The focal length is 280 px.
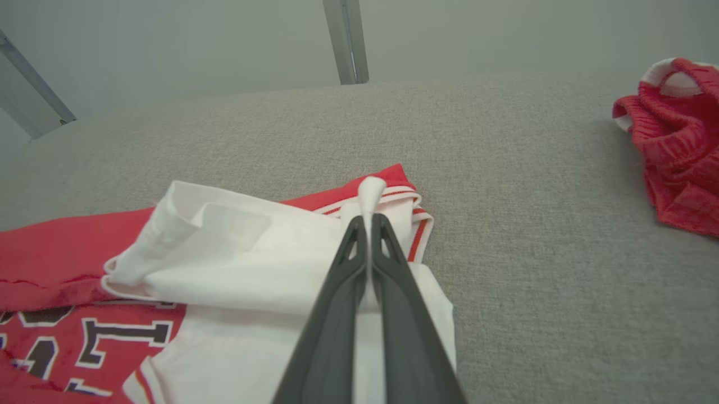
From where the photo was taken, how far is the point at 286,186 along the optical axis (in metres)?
0.218

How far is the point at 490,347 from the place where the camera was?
123 millimetres

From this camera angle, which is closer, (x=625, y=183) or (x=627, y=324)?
(x=627, y=324)

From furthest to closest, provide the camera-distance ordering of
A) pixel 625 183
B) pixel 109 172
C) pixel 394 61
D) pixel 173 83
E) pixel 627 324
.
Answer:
pixel 173 83 → pixel 394 61 → pixel 109 172 → pixel 625 183 → pixel 627 324

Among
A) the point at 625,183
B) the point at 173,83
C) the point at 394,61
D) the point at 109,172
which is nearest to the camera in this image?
the point at 625,183

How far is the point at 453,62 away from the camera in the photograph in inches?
24.41

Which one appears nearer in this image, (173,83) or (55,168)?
(55,168)

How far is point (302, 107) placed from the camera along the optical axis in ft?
1.077

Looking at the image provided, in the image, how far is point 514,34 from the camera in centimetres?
55.6

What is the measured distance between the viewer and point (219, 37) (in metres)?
0.663

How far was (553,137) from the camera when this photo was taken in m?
0.213

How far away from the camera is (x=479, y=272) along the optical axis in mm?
146

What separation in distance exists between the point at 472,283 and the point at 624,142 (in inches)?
6.75

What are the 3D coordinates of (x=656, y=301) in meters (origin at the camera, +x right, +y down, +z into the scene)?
(0.139, 0.048, 0.123)

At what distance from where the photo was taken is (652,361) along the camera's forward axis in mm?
109

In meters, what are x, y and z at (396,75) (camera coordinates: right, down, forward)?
(0.091, -0.299, 0.666)

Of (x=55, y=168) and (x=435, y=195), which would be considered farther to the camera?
(x=55, y=168)

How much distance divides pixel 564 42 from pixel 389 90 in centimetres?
46.9

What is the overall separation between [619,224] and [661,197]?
0.030 m

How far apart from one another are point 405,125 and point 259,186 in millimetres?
139

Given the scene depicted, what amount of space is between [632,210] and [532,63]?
55.7 cm

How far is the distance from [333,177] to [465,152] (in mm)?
103

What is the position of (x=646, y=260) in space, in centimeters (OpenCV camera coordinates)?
(14.7, 3.1, 13.7)
